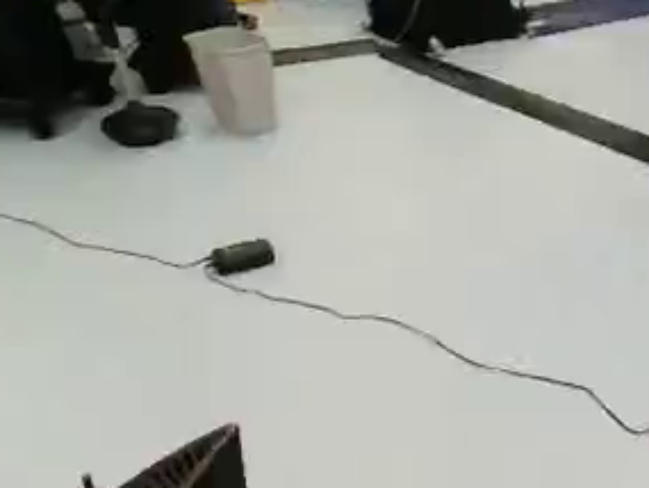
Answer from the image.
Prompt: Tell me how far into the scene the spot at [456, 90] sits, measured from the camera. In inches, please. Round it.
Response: 124 in

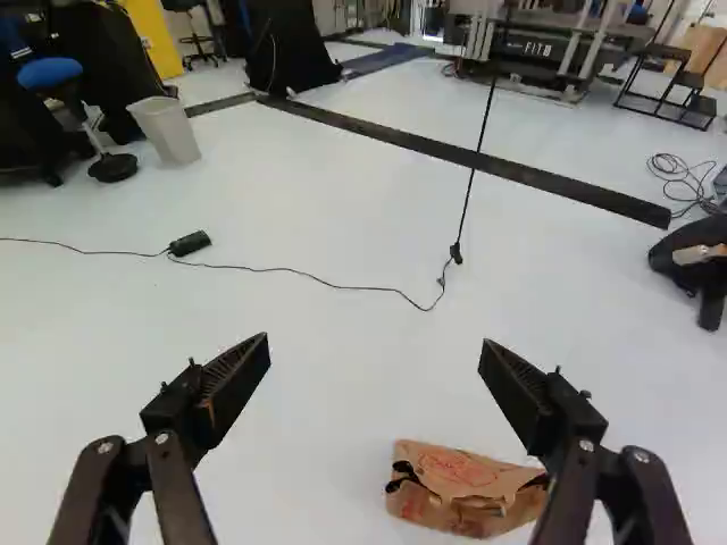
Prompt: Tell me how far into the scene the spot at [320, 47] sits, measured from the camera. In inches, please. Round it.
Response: 126 in

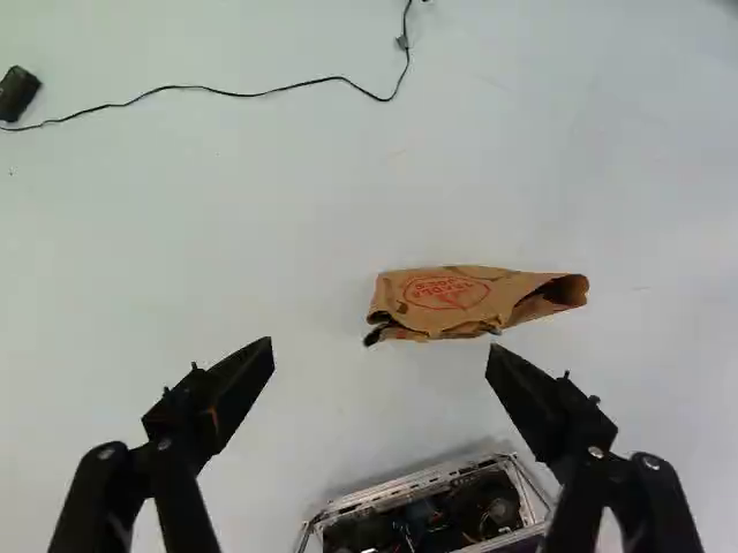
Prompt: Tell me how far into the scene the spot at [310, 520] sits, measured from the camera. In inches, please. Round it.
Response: 26 in

